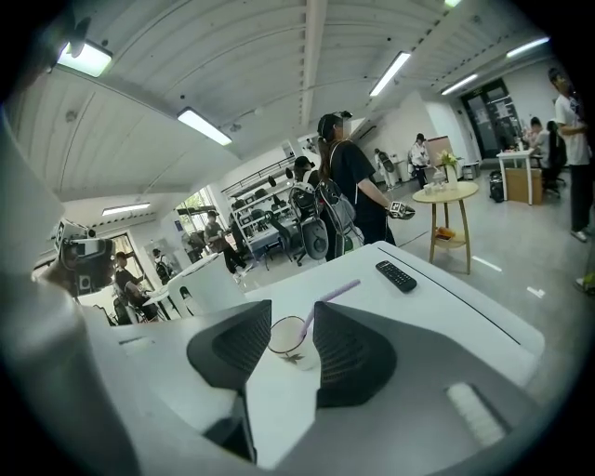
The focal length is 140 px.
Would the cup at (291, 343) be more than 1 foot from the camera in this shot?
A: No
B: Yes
A
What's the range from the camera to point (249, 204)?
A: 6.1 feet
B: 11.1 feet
B
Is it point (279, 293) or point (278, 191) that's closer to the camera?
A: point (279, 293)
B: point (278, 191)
A
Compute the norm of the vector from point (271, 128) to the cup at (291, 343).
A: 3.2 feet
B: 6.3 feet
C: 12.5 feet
C
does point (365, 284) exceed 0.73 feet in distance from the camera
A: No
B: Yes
B
